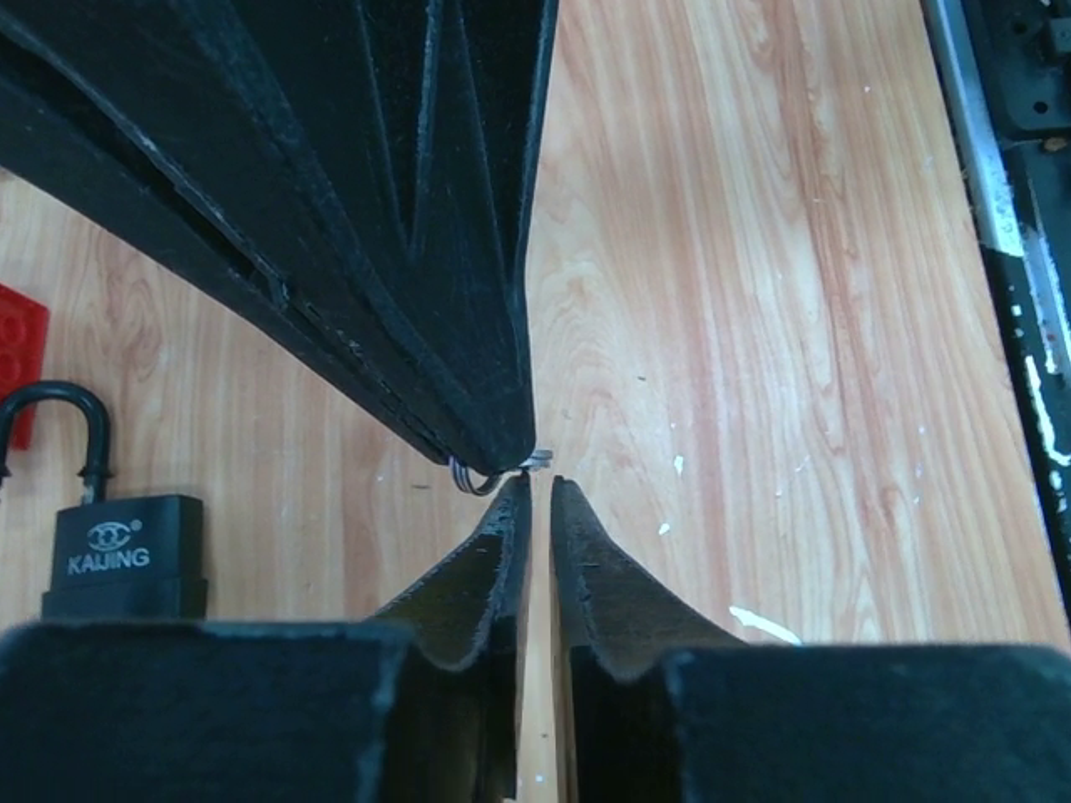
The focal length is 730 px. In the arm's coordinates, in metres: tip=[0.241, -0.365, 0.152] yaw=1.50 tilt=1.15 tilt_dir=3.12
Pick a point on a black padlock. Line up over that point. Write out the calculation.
Black padlock: at (129, 569)
Where the gripper would land: (541, 492)
Error right in the picture ≈ -0.161 m
Error up in the picture ≈ -0.013 m
Picture right, in the arm's axes = (cos(yaw), sin(yaw)) = (cos(1.50), sin(1.50)) = (0.071, 0.997)
Picture up, in the arm's axes = (-sin(yaw), cos(yaw)) = (-0.997, 0.071)
Move = error right * picture right + error up * picture up = -0.161 * (0.071, 0.997) + (-0.013) * (-0.997, 0.071) = (0.002, -0.161) m
Goal = tip + move = (0.241, -0.365) + (0.002, -0.161) = (0.243, -0.526) m
Distance to move = sqrt(0.002^2 + (-0.161)^2) = 0.161 m
Lined up to begin with (within 0.02 m)? 0.161 >= 0.02, so no
